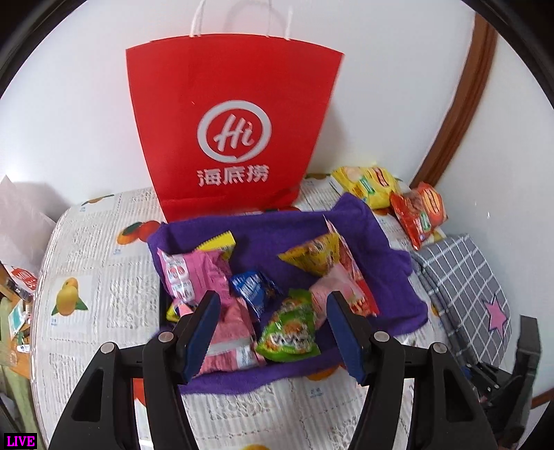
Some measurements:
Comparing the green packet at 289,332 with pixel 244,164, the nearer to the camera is the green packet at 289,332.
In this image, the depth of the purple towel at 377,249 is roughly 0.308 m.
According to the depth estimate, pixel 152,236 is 0.260 m from the camera.
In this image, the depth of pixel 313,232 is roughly 0.330 m.
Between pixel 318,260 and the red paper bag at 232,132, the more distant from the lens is pixel 318,260.
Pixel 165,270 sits 0.209 m from the camera.
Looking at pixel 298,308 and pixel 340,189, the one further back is pixel 340,189.
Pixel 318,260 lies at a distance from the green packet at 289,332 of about 0.094 m.
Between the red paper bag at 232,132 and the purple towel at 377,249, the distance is 0.269 m.
